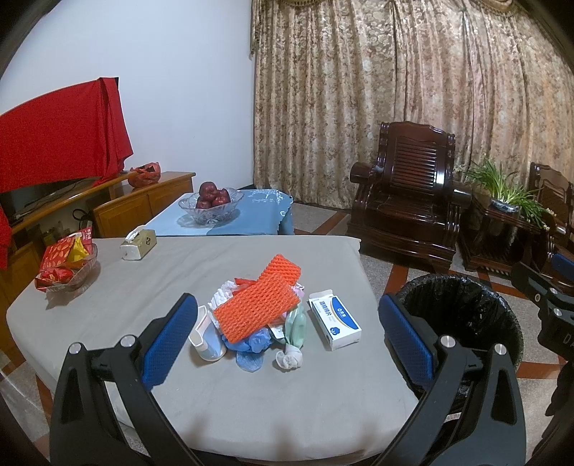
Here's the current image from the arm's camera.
Input: How far into the scene is the surface at (x=396, y=115), counting from the camera in meters? No need to be exact. Digits only.
Output: 1.6
Input: Quick one: depth of the surface at (x=392, y=182) in meters? No need to be exact. Digits only.
Output: 1.7
Input: How far does the surface at (x=296, y=223) lie from the point of view of this shot in meters? No need to be exact. Digits only.
Output: 2.1
